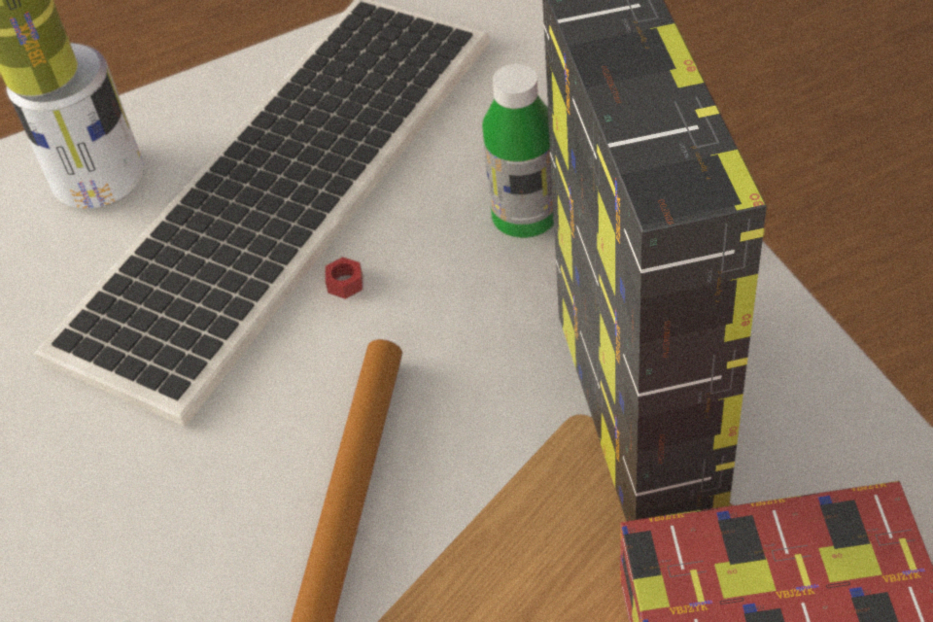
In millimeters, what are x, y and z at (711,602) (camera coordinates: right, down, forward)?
(131, 155, 713)

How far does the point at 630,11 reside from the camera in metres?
0.697

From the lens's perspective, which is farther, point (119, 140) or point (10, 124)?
point (10, 124)

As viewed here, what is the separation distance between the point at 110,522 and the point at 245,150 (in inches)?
12.88

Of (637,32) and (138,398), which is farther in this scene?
(138,398)

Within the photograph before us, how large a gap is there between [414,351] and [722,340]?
304 millimetres

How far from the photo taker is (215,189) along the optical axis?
1.026 metres

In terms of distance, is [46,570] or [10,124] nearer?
[46,570]

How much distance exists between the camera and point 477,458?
0.866m

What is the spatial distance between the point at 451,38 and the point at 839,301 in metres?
1.093

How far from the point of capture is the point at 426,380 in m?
0.910

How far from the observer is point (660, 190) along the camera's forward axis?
2.010 feet

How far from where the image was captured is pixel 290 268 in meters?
0.967

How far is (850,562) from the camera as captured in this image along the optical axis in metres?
0.721

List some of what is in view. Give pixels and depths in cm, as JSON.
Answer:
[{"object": "can", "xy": [83, 136], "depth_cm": 98.5}, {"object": "nut", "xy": [341, 270], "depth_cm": 97.2}]

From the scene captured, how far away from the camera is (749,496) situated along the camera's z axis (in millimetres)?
831

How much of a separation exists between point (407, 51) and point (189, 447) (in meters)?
0.399

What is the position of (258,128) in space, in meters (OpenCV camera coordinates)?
(-0.165, -0.145, 1.062)
